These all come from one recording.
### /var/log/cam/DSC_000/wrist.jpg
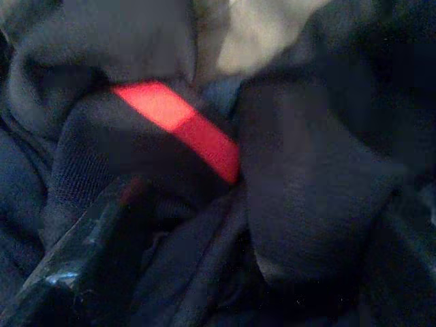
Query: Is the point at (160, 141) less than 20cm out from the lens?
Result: Yes.
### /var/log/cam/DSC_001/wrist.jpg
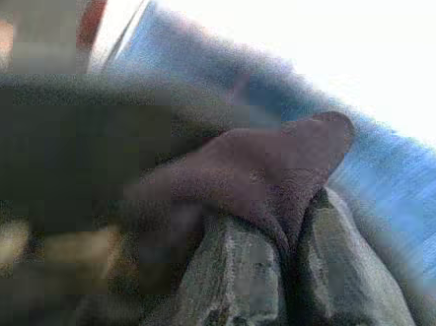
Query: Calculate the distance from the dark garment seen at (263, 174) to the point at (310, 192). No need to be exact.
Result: They're about 1cm apart.
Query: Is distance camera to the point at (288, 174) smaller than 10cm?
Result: Yes.
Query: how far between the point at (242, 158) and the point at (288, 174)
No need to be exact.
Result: They're about 1cm apart.
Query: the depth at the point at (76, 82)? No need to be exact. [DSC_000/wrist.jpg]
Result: I'd estimate 10cm.
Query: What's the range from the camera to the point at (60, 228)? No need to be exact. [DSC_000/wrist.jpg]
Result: Around 9cm.
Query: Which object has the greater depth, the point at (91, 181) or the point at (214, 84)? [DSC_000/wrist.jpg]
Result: I'd go with the point at (214, 84).
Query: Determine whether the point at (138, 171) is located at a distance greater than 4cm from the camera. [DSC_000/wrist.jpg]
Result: Yes.
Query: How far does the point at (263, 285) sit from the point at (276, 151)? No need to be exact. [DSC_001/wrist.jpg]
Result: ~3cm
